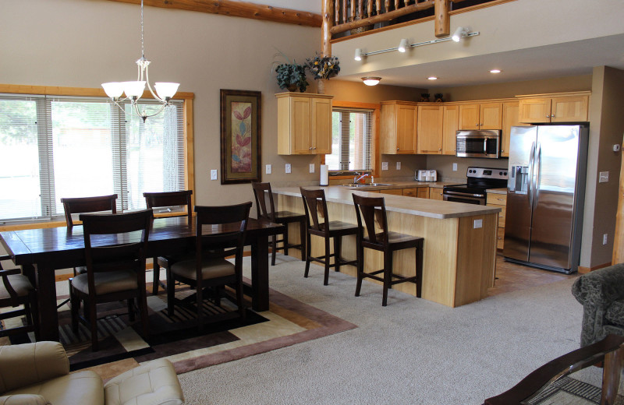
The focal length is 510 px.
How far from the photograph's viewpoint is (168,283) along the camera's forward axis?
4.27 metres

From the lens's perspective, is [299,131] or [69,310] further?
[299,131]

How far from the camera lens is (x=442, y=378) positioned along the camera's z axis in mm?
3146

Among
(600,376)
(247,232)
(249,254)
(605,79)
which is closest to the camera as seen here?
(600,376)

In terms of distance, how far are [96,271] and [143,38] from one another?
121 inches

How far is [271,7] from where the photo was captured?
6.35 m

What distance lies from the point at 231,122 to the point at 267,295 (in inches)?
104

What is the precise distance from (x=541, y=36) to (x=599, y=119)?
5.69ft

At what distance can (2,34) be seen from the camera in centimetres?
479

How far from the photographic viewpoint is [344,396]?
292 cm

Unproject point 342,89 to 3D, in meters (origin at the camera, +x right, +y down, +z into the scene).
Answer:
(0.44, -1.61, 7.17)

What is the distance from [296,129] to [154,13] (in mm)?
2102

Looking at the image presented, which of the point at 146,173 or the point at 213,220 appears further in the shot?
the point at 146,173

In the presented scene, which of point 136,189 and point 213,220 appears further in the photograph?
point 136,189

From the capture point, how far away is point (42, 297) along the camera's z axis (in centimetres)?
335

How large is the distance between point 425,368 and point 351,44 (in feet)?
14.4

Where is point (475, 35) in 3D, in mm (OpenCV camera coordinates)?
(1581, -1619, 4895)

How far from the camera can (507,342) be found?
3.73 m

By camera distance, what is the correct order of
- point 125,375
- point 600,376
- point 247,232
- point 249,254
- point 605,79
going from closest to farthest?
point 125,375 < point 600,376 < point 247,232 < point 605,79 < point 249,254

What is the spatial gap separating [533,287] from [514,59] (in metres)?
2.35

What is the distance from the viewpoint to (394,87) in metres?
7.83

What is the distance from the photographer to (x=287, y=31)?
259 inches

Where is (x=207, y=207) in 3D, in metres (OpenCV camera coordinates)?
(-0.76, 0.04, 3.67)
